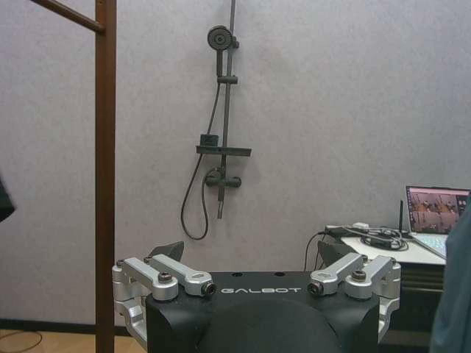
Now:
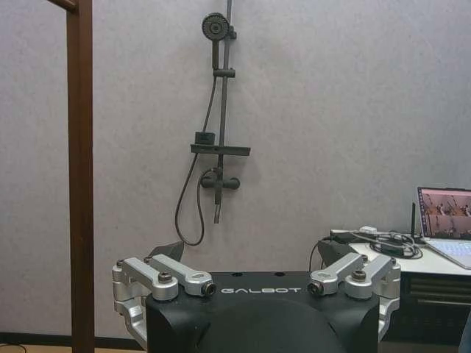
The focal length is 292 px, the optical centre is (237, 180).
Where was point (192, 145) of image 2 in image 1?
[197, 147]
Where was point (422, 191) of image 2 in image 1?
[410, 190]
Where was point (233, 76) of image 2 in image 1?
[236, 82]
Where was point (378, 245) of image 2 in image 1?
[368, 239]
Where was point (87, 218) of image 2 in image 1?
[110, 209]
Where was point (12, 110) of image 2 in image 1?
[30, 113]
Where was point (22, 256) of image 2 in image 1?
[38, 249]
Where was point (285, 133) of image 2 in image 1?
[284, 135]
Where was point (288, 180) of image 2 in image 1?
[286, 179]
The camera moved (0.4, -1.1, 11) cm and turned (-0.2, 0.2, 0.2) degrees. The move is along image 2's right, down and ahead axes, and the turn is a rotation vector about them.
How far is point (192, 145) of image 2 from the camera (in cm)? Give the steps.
In image 1: (197, 147)
Lens distortion: small
With the camera's turn undone = (197, 147) rotated by (0.2, -0.2, -0.2) degrees = (196, 146)
Parallax in x = 196 − 192 = 4 px, too small to triangulate
Depth by eye ≈ 132.7 cm
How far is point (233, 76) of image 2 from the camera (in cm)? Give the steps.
In image 1: (236, 82)
Lens distortion: small
With the camera's turn undone = (236, 82) rotated by (0.2, -0.2, -0.2) degrees = (235, 81)
Parallax in y = 81 − 76 = 5 px, too small to triangulate
Depth by eye ≈ 136.6 cm
